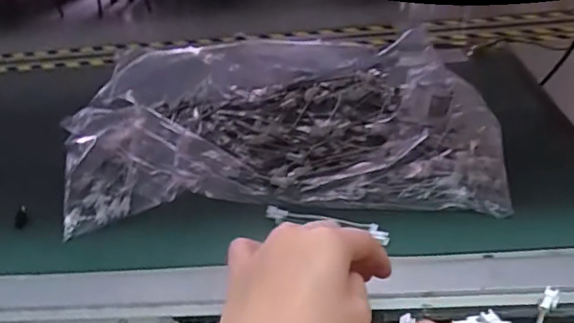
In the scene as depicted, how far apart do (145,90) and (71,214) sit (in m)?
0.223

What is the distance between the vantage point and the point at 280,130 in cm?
59.7

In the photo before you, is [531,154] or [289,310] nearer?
[289,310]

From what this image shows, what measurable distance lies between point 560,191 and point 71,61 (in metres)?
0.628

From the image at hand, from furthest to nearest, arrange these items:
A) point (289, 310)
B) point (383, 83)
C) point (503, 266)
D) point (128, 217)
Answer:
point (383, 83), point (128, 217), point (503, 266), point (289, 310)

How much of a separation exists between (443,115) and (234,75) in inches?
10.81

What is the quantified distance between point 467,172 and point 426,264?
4.66 inches

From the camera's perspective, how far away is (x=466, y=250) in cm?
44.0

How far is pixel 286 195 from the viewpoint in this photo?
0.515 meters

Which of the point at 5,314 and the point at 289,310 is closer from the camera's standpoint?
the point at 289,310

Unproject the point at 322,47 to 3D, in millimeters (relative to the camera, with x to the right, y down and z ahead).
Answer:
(48, -153, 732)

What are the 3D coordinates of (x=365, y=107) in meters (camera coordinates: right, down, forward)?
(0.093, -0.064, 0.643)

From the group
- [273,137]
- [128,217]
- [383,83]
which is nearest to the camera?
[128,217]

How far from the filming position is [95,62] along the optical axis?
2.529 feet

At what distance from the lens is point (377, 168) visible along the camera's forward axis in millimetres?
518

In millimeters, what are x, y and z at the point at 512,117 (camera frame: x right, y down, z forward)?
(232, -45, 560)

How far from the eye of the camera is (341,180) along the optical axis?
518mm

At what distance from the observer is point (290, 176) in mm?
526

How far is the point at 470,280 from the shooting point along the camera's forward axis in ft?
1.315

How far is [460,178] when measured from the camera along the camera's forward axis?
496mm

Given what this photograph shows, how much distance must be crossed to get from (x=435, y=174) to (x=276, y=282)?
26.8 cm

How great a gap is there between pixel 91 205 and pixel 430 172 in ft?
1.055

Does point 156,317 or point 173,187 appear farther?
point 173,187
